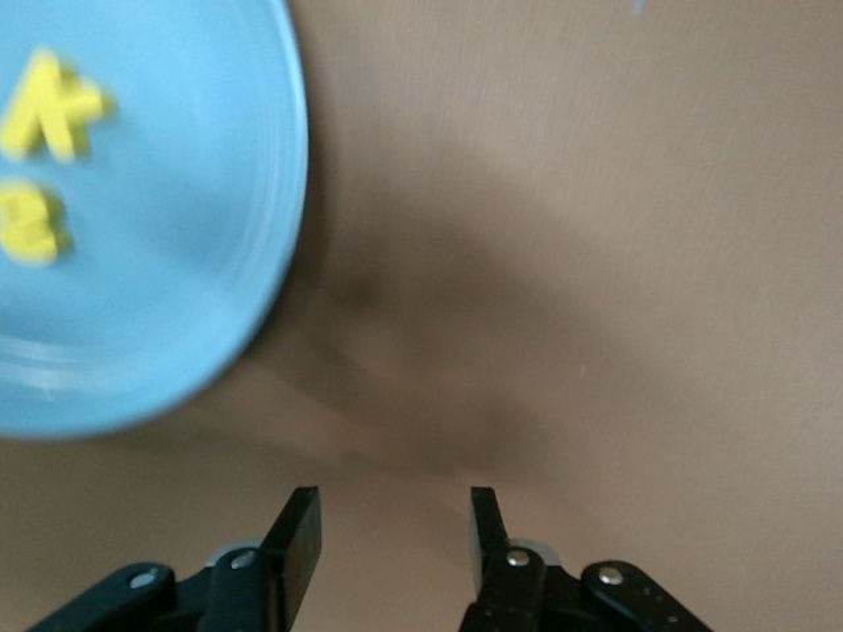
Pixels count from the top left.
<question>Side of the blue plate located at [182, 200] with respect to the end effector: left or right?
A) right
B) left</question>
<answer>B)</answer>
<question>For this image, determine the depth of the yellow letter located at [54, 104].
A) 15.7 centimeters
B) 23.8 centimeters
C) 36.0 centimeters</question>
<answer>A)</answer>
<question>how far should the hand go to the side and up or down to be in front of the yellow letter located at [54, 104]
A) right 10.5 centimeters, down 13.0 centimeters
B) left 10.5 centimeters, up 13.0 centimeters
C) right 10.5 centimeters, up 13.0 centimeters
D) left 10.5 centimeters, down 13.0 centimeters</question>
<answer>B)</answer>
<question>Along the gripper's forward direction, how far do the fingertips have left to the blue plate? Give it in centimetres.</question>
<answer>1.1 centimeters</answer>
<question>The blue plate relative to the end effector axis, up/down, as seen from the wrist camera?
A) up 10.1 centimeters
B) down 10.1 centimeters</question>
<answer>A)</answer>
